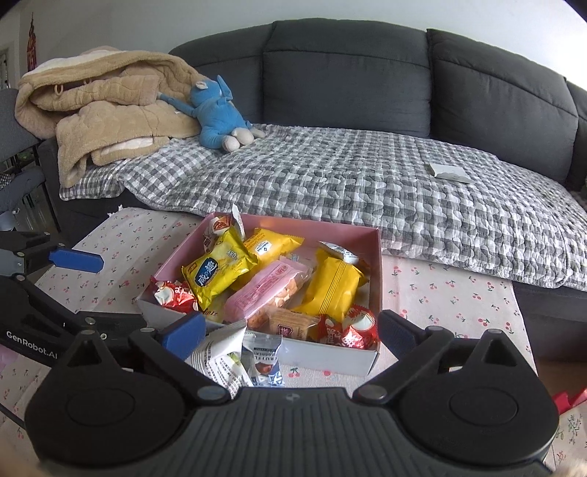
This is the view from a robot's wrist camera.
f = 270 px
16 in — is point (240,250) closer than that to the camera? yep
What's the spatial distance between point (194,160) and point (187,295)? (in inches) My estimate is 18.8 in.
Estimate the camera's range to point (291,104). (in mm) Estimated at 800 mm.
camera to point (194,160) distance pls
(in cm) Around 64.3 cm.
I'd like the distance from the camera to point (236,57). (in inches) The depth is 32.8 in.
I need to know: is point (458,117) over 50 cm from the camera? yep
